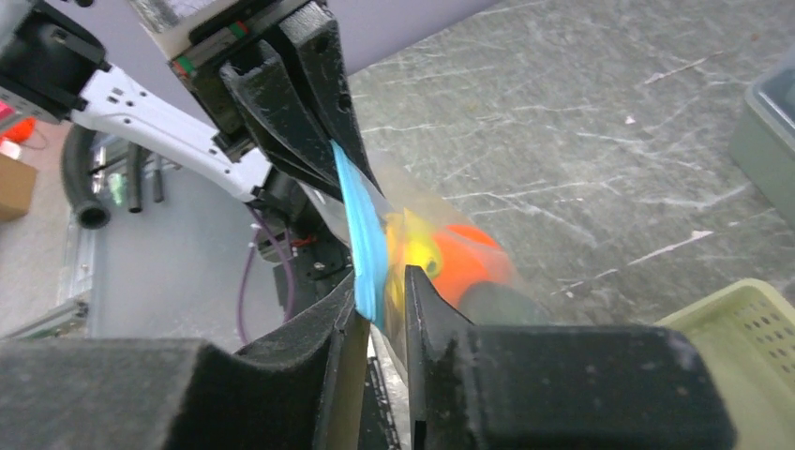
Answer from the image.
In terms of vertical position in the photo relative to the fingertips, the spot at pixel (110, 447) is further down.
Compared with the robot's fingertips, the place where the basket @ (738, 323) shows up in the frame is lower.
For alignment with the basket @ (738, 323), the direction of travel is right.
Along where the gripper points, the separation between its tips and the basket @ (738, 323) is 11 centimetres.
